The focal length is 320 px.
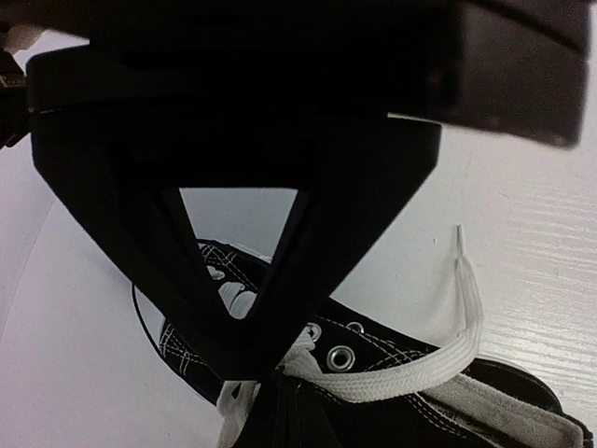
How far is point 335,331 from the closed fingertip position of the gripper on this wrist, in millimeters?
24

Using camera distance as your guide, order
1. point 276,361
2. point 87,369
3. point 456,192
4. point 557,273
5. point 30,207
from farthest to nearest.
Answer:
point 30,207 > point 87,369 > point 456,192 > point 557,273 > point 276,361

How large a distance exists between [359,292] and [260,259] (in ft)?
0.184

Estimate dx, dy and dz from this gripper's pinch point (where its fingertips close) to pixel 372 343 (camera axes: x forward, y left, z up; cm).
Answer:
(0.7, -2.8, 0.9)

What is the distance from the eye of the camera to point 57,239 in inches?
13.76

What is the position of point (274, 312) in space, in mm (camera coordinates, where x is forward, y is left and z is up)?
(69, 3, -21)

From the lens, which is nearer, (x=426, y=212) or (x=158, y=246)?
(x=158, y=246)

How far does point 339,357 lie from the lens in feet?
0.331

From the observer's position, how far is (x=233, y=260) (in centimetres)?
16.7

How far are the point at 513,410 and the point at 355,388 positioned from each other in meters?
0.054

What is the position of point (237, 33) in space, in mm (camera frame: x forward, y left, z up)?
(32, 6, 21)

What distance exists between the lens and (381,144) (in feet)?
0.139

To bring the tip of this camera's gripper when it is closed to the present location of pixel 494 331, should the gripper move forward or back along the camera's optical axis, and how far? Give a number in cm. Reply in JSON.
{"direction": "forward", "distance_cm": 3.3}

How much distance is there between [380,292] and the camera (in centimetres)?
16.1

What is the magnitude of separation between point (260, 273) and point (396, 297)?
0.236 ft

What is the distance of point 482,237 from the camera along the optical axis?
14.9 cm

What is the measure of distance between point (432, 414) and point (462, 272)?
3.21 inches

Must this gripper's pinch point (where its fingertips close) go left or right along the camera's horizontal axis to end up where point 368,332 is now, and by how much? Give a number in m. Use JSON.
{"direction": "right", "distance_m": 0.032}

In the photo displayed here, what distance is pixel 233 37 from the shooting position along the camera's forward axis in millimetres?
32

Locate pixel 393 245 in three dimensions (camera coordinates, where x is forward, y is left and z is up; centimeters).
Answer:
(17.0, -5.7, -1.5)

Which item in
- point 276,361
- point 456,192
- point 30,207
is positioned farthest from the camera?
point 30,207

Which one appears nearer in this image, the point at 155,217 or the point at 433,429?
the point at 155,217

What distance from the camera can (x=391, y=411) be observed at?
9.0 cm

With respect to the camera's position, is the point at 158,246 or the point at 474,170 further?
the point at 474,170

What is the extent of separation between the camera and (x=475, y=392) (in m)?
0.083

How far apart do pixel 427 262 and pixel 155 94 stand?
15.6cm

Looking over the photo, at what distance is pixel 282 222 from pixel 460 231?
0.110m
